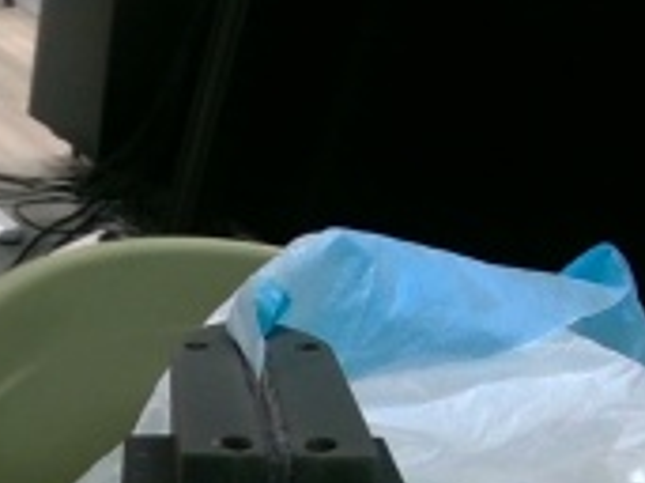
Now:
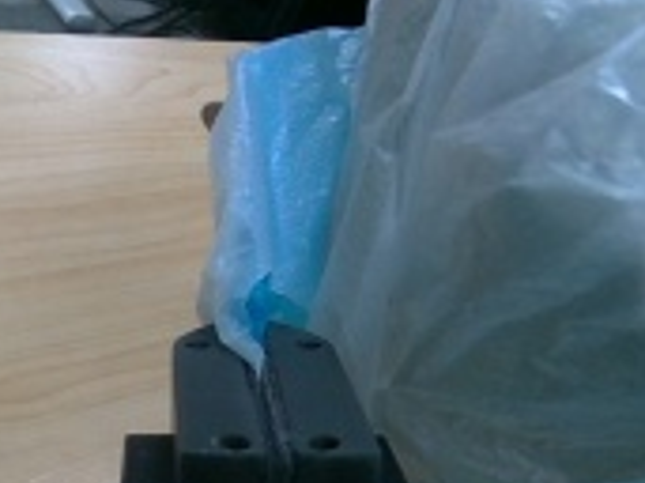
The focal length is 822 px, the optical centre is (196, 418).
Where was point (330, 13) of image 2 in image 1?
[226, 186]
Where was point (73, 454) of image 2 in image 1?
out of view
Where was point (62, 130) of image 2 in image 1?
out of view
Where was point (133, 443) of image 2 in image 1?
on the gripper
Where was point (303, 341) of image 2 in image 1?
on the gripper
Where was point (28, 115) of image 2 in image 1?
out of view
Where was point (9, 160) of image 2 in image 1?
out of view
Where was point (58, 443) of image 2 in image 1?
out of view
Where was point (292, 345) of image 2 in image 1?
on the gripper
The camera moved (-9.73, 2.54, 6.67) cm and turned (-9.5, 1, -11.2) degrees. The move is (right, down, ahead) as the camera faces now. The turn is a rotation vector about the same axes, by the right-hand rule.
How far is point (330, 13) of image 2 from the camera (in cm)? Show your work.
In image 1: (226, 186)
Lens distortion: small
Without the rotation = (226, 186) rotated by (9.5, -1, 11.2) degrees = (274, 41)
Parallax in x = 274 − 330 = -56 px
Pixels from centre = 274 − 196 = 78 px
Depth = (focal length × move right − pixels from centre × move ahead) ÷ parallax = (822 × (-9.73) − 78 × 6.67) ÷ (-56) = (-7998.06 − 520.26) ÷ (-56) = -8518.32 ÷ (-56) = 152.1 cm
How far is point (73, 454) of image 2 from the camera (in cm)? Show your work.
In image 1: out of view, so can't triangulate
Depth ≈ 27.1 cm
